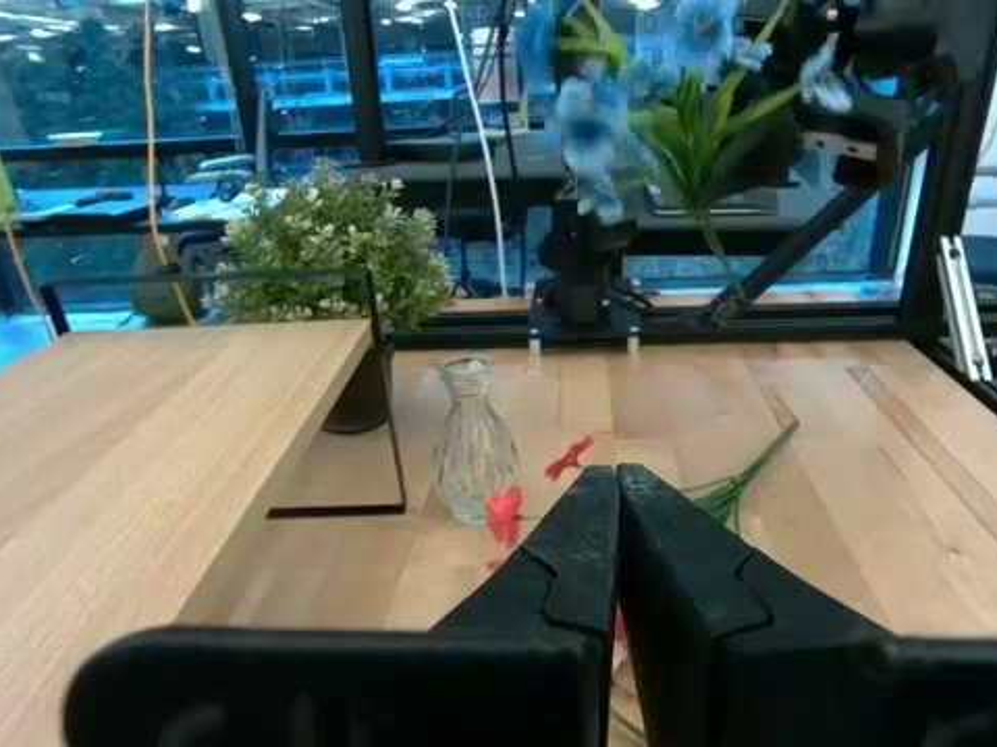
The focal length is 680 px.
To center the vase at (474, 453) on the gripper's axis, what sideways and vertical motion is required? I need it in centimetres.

left: 5.1 centimeters, then down: 14.5 centimeters

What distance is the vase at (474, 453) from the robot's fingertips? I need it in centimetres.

around 34.8 centimeters

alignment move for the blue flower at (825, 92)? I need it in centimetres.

right: 16.8 centimeters, then up: 8.2 centimeters

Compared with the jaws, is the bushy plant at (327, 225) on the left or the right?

left

